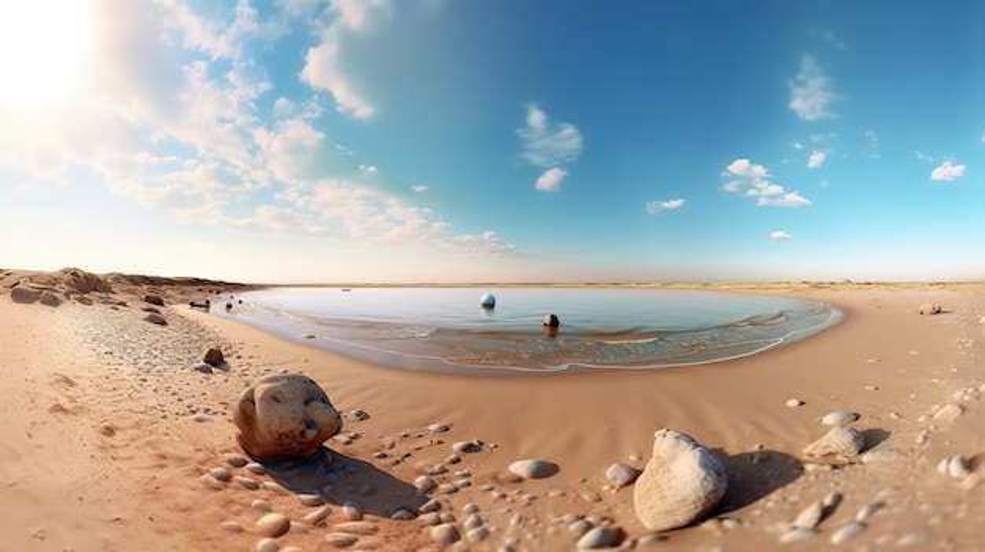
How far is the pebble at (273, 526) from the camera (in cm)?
415.6
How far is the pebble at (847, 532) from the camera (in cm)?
285.4
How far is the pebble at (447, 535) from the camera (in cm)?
421.1
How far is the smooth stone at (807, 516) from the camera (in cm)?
325.2
